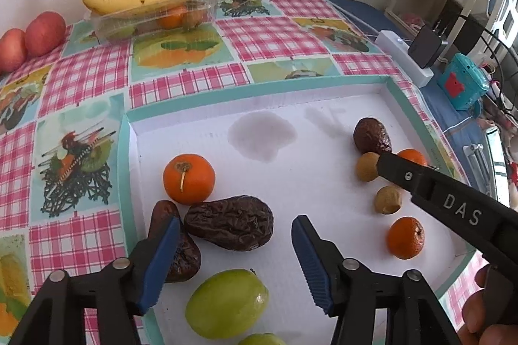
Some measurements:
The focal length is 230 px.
> width of the tangerine? Report lengths in cm. Number only.
3.5
> Do you think the tangerine or the checked tablecloth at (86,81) is closer to the camera?
tangerine
> The shallow white tray or the wrinkled dark fruit: which one is nearer the camera?
wrinkled dark fruit
